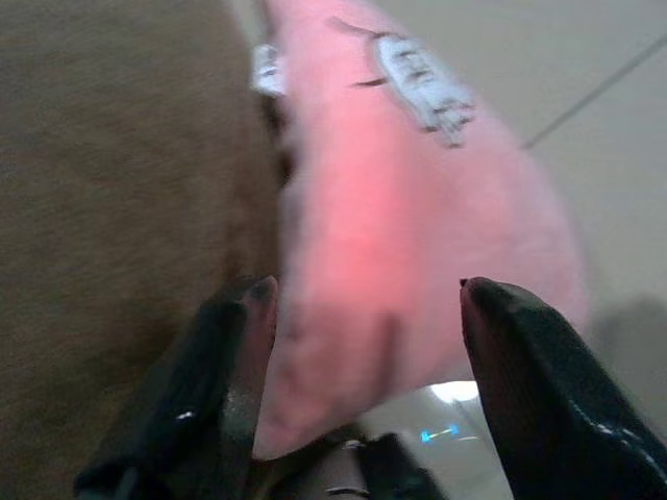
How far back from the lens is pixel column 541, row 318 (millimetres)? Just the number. 78
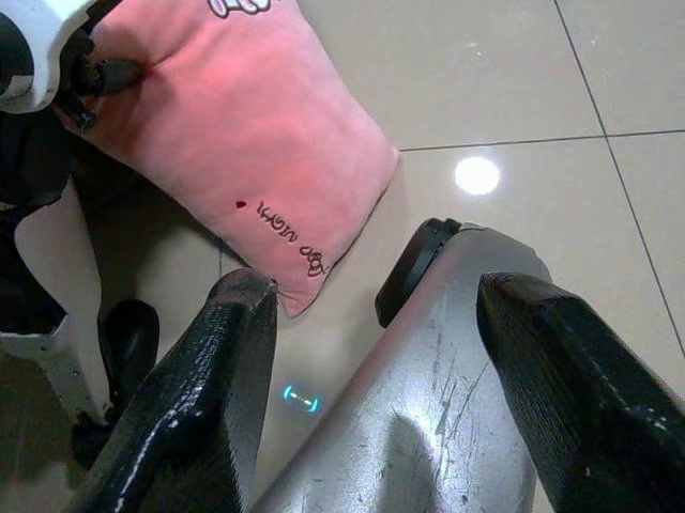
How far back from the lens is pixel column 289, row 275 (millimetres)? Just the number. 519
